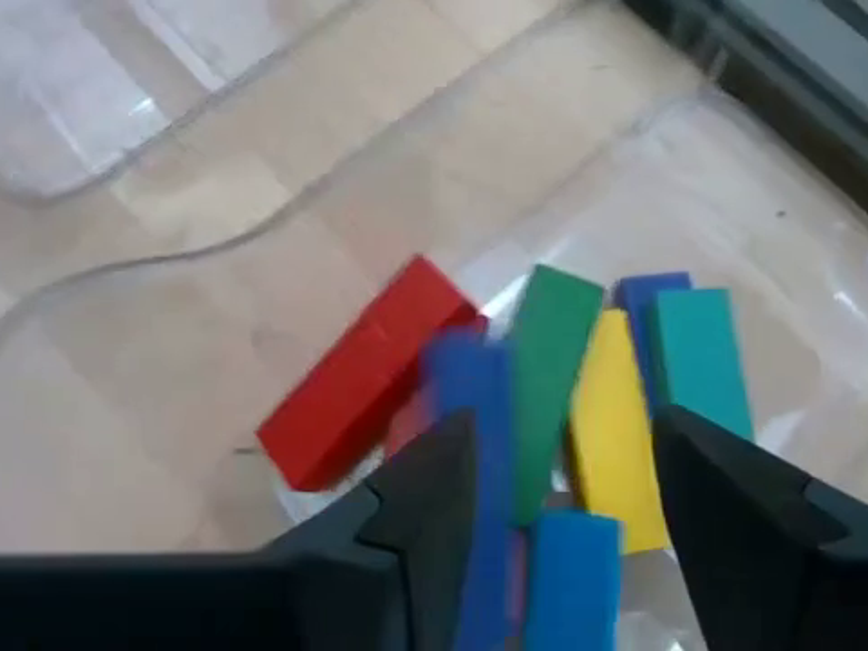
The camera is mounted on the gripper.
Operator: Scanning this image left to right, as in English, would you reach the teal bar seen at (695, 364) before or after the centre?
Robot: After
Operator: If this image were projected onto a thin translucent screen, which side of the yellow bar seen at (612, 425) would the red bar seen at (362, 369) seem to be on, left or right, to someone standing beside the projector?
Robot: Left
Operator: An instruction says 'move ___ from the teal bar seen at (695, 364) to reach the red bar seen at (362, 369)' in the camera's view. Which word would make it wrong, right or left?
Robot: Right
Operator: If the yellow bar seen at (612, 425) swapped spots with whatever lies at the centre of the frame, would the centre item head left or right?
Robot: Right
